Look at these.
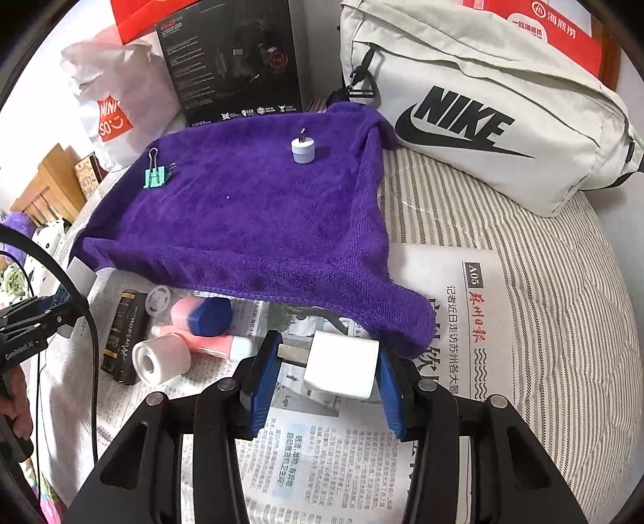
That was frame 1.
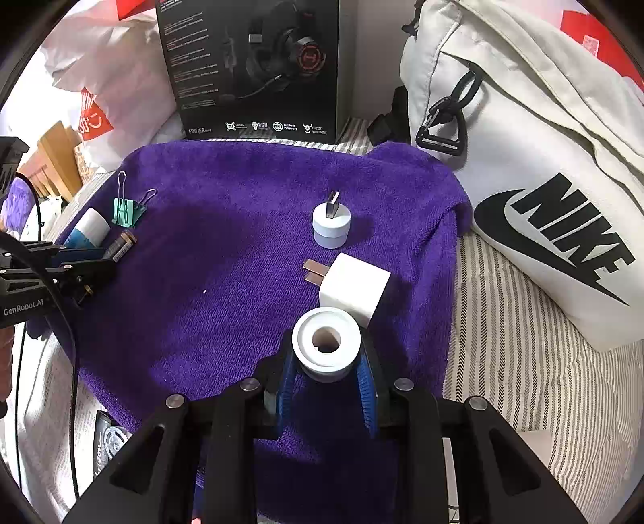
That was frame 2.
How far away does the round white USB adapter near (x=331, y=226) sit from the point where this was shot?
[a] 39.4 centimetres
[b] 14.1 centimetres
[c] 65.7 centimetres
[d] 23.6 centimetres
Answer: [b]
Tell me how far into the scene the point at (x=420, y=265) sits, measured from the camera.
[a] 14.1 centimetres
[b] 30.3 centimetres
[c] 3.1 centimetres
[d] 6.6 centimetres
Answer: [a]
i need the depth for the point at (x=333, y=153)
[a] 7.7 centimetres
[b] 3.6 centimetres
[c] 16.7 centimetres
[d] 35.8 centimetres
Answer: [c]
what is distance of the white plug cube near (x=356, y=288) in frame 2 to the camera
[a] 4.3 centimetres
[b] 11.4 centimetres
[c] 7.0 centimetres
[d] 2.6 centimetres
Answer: [b]
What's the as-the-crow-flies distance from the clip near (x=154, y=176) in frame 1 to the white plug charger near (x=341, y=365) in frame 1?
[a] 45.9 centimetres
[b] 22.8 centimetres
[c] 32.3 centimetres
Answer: [c]
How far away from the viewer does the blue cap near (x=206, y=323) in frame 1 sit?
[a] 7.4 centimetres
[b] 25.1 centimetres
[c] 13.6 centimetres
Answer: [c]
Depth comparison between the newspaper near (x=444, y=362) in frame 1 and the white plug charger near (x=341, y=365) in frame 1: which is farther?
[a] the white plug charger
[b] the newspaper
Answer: [b]
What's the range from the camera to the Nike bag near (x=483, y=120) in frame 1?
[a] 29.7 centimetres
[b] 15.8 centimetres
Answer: [b]
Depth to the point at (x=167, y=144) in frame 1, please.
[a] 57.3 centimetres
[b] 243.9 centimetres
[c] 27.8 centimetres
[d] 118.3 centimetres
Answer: [c]
